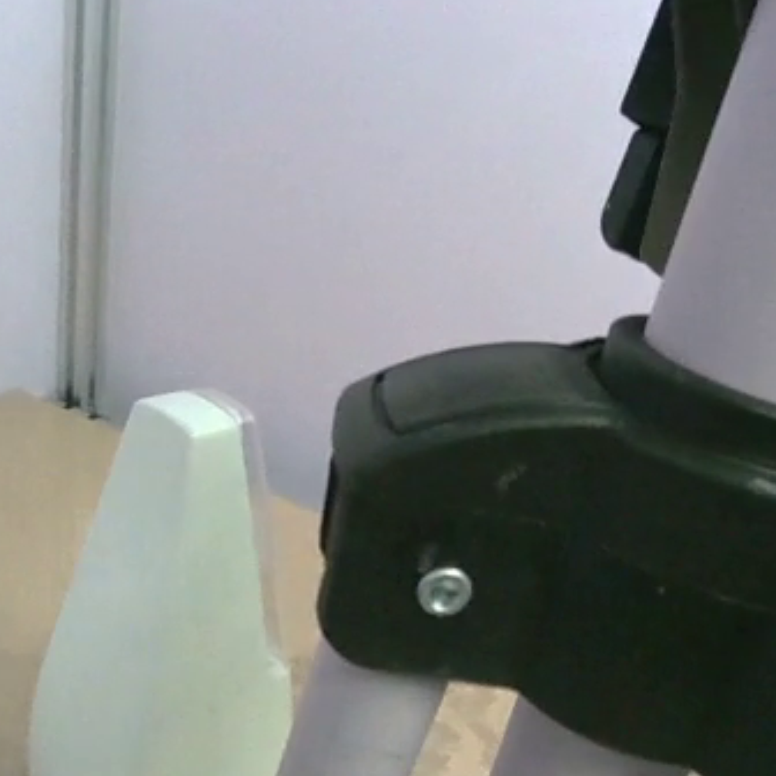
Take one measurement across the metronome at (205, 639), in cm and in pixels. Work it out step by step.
True size ~ 10.6 cm
Opposite edges: (67, 593), (286, 666)
Size in the image = sqrt((286 - 67)**2 + (666 - 593)**2) = 231 px
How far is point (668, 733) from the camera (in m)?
0.082
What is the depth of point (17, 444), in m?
0.719
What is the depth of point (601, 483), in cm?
7.4
